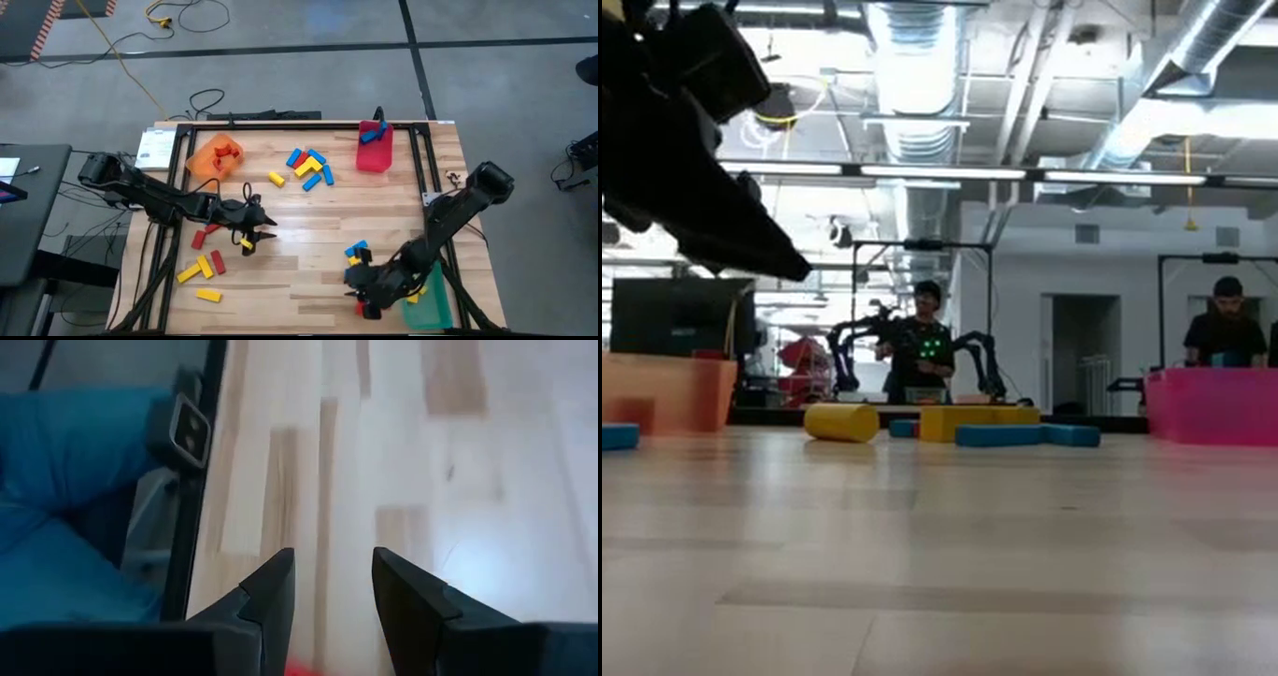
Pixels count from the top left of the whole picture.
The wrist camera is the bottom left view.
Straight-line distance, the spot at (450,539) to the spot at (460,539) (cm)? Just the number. 0.7
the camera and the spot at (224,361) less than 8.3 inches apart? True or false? False
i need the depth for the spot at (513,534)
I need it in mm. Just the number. 204
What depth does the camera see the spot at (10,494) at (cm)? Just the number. 54.8
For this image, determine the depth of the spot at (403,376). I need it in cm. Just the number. 26.0
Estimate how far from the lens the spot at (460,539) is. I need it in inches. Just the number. 8.2
